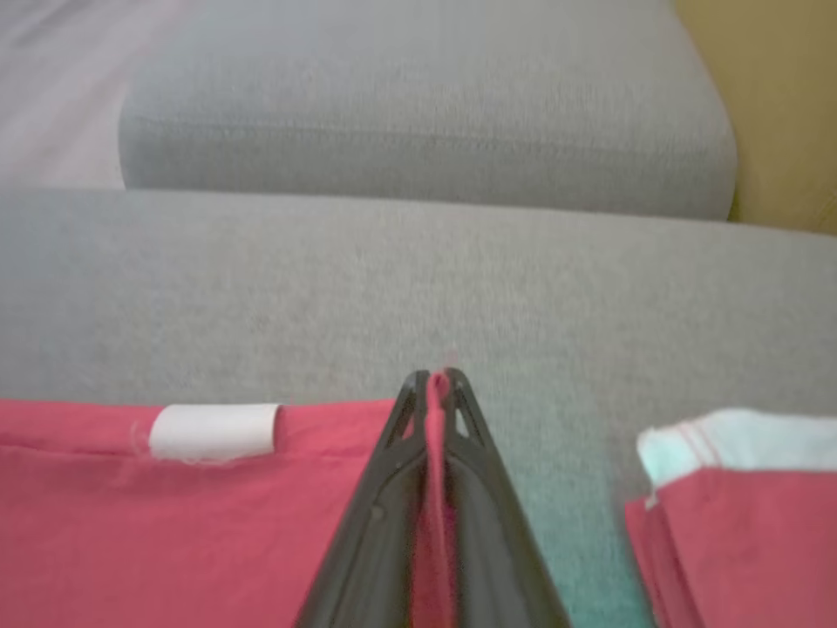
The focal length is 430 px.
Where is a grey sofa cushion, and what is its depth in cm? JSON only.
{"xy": [536, 103], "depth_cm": 33.3}
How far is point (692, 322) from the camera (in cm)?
19.1
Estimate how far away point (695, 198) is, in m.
0.352
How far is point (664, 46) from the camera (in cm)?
39.6
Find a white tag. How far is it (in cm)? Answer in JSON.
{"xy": [234, 433], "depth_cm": 12.9}
